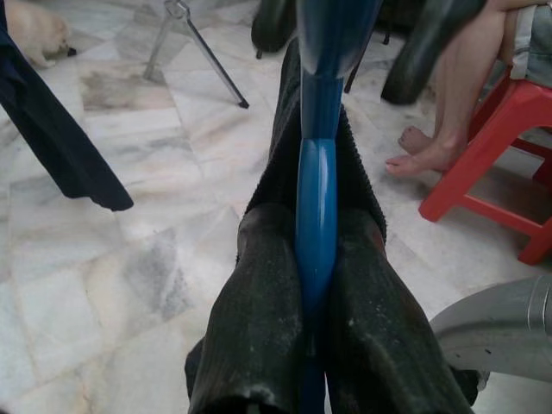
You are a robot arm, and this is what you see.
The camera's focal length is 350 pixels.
Q1. Distance of the spot at pixel (x=443, y=139) from the lens? Don't use digits.
A1. eight hundred ninety-seven millimetres

Q2. How far back from the lens is the spot at pixel (x=208, y=225)? Don't use digits.
A2. nine hundred fifty-nine millimetres

Q3. Tell me the distance between the camera and the spot at pixel (x=51, y=390). Don't use digits.
A3. seven hundred seventeen millimetres

Q4. depth of the spot at pixel (x=175, y=191)
Don't use digits.
A4. one thousand eighteen millimetres

Q5. how far away is the spot at pixel (x=316, y=234) from the camera in this shot
Don't use digits.
A5. seventy millimetres

Q6. Tell me the distance between the camera and the spot at pixel (x=503, y=297). Don't use digits.
A6. three hundred forty-one millimetres

